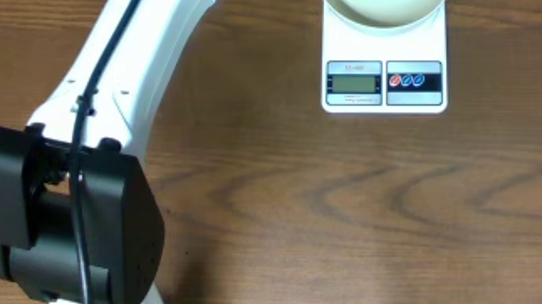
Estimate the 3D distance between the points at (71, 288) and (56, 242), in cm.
3.0
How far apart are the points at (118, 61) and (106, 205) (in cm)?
9.5
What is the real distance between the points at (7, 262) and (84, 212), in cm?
8.2
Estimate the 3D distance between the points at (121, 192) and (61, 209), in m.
0.08
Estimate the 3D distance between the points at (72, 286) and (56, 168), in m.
0.07
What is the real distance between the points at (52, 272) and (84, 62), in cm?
13.1
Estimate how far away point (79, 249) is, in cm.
47.2
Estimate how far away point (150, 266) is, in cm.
50.7
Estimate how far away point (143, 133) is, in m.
0.49
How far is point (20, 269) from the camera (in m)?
0.48
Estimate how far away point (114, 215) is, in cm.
43.9
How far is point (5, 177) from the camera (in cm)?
44.1
